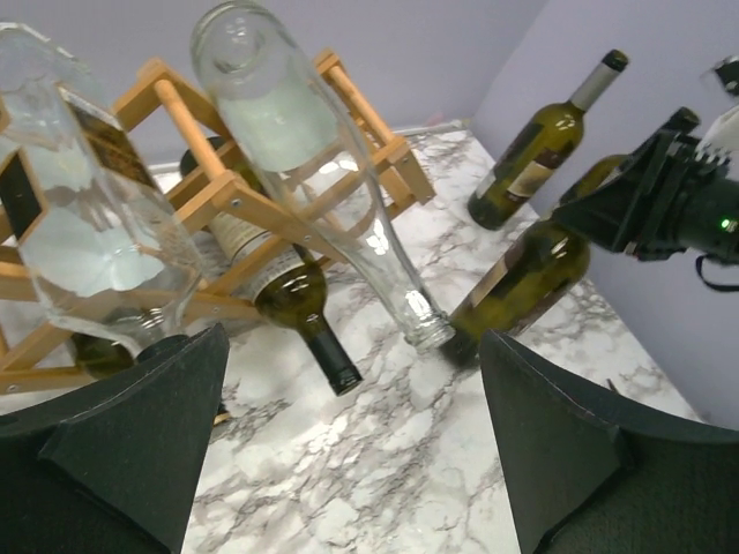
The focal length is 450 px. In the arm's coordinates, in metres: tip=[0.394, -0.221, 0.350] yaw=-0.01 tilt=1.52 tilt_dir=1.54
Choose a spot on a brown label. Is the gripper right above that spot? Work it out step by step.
Brown label: pixel (21, 196)
Where the gripper would land: (233, 512)
Offset right in the image ≈ -0.156 m
Offset up in the image ≈ 0.102 m
Image right, in the arm's axes = (cos(yaw), sin(yaw)) = (cos(-0.01), sin(-0.01)) = (1.000, -0.010)
Image up, in the arm's axes = (-sin(yaw), cos(yaw)) = (0.010, 1.000)
Move = offset right × image right + offset up × image up = -0.156 × (1.000, -0.010) + 0.102 × (0.010, 1.000) = (-0.155, 0.104) m
New position = tip + move = (0.394, -0.221) + (-0.155, 0.104) = (0.239, -0.117) m
Length of the move = √((-0.155)² + 0.104²) = 0.187 m
Lined up (within 0.02 m)? 0.187 ≥ 0.02, so no
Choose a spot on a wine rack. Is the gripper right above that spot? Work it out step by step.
Wine rack: pixel (211, 191)
Where the gripper would land: (233, 512)
Offset right in the image ≈ -0.066 m
Offset up in the image ≈ 0.142 m
Image right, in the arm's axes = (cos(yaw), sin(yaw)) = (cos(-0.01), sin(-0.01)) = (1.000, -0.010)
Image up, in the arm's axes = (-sin(yaw), cos(yaw)) = (0.010, 1.000)
Move = offset right × image right + offset up × image up = -0.066 × (1.000, -0.010) + 0.142 × (0.010, 1.000) = (-0.065, 0.143) m
New position = tip + move = (0.394, -0.221) + (-0.065, 0.143) = (0.329, -0.078) m
Length of the move = √((-0.065)² + 0.143²) = 0.157 m
Lined up (within 0.02 m)? 0.157 ≥ 0.02, so no
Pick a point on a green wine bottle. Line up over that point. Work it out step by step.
Green wine bottle: pixel (547, 260)
Where the gripper would land: (233, 512)
Offset right in the image ≈ 0.237 m
Offset up in the image ≈ 0.202 m
Image right, in the arm's axes = (cos(yaw), sin(yaw)) = (cos(-0.01), sin(-0.01)) = (1.000, -0.010)
Image up, in the arm's axes = (-sin(yaw), cos(yaw)) = (0.010, 1.000)
Move = offset right × image right + offset up × image up = 0.237 × (1.000, -0.010) + 0.202 × (0.010, 1.000) = (0.239, 0.200) m
New position = tip + move = (0.394, -0.221) + (0.239, 0.200) = (0.633, -0.021) m
Length of the move = √(0.239² + 0.200²) = 0.312 m
Already lined up (within 0.02 m)? 0.312 ≥ 0.02, so no
